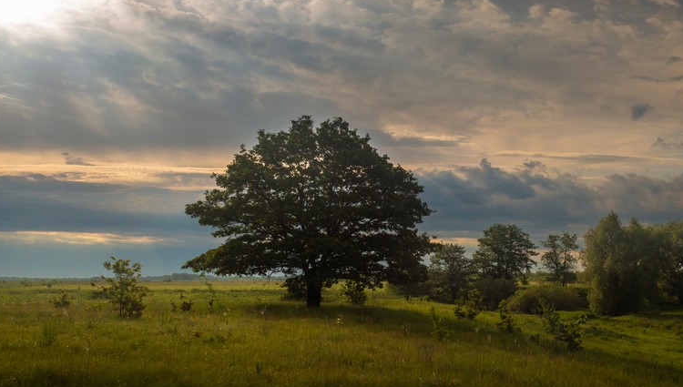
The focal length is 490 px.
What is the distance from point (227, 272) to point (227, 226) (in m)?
3.05

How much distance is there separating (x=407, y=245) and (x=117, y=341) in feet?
68.6

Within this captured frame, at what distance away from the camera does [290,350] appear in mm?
14680

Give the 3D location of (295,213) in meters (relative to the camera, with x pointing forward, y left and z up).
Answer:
(32.28, 2.80, -1.32)

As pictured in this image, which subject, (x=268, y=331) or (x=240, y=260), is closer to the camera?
(x=268, y=331)

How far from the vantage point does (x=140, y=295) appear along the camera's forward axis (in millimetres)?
24753

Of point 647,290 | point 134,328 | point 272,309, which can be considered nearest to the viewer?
point 134,328

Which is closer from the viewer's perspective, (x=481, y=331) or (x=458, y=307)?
(x=481, y=331)

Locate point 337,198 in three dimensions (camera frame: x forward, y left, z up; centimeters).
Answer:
(3290, 12, -34)

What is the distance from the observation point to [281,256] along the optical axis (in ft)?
107

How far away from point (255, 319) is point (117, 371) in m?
14.0

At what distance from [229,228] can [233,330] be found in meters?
15.6

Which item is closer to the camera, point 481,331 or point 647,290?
point 481,331

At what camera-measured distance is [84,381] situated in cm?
963

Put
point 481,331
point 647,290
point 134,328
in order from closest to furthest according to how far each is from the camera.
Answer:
point 134,328
point 481,331
point 647,290

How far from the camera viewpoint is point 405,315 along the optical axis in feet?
99.6

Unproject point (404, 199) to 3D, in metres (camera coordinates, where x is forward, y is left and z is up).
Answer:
(32.51, -4.37, -0.47)

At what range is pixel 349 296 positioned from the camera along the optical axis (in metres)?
36.3

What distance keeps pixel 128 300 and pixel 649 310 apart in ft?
189

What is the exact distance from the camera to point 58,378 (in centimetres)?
981

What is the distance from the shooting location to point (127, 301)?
2464 cm

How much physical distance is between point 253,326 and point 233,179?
1432cm

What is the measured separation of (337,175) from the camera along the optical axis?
33.0m
